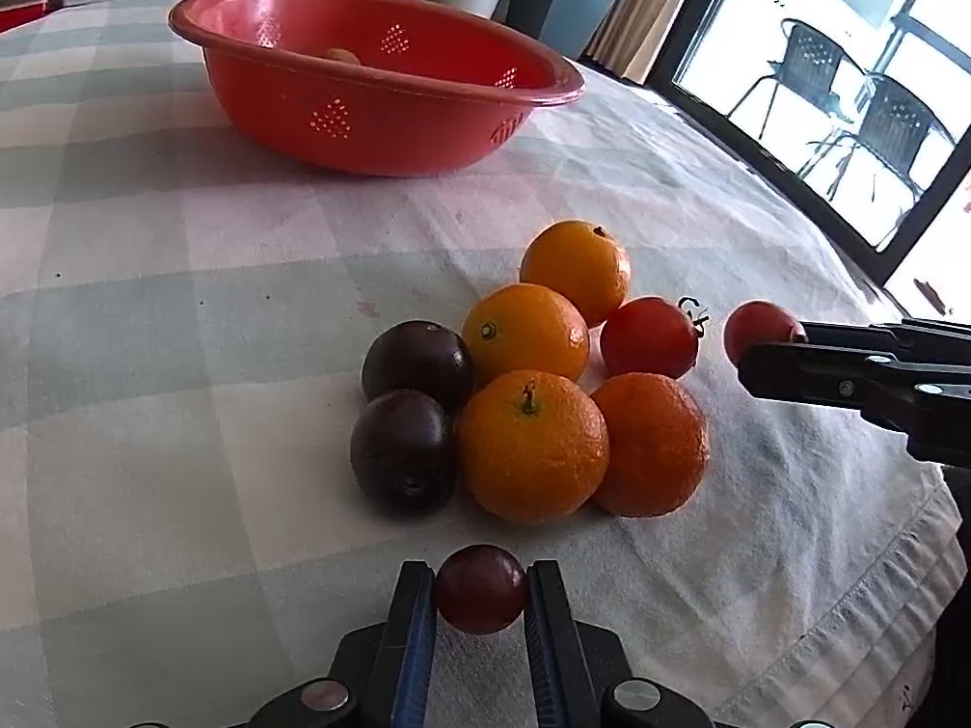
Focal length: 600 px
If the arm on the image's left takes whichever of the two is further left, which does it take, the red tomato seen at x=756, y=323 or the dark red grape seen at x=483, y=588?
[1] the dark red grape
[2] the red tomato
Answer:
1
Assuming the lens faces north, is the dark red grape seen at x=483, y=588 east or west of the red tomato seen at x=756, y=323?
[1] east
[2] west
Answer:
2
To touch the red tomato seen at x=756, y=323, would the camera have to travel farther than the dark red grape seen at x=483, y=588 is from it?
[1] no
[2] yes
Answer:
2
